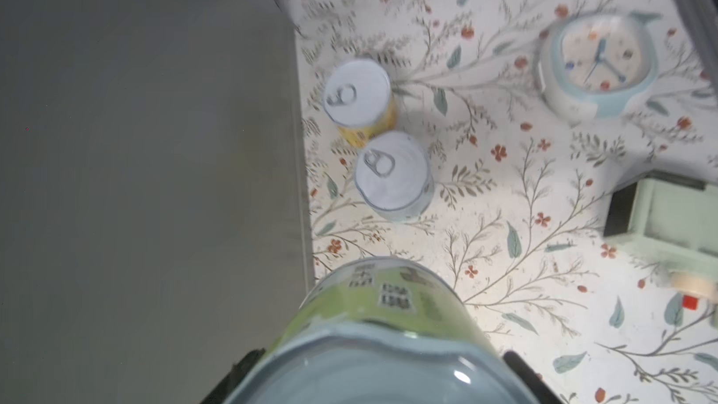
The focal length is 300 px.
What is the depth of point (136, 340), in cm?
14.5
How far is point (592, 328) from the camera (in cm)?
27.4
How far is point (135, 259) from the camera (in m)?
0.151
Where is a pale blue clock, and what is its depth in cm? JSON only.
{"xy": [597, 65], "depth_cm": 29.6}
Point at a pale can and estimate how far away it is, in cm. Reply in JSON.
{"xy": [393, 176], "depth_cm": 28.4}
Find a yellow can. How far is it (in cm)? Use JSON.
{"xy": [359, 97], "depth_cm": 31.1}
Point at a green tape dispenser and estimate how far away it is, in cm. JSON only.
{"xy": [682, 225], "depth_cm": 22.8}
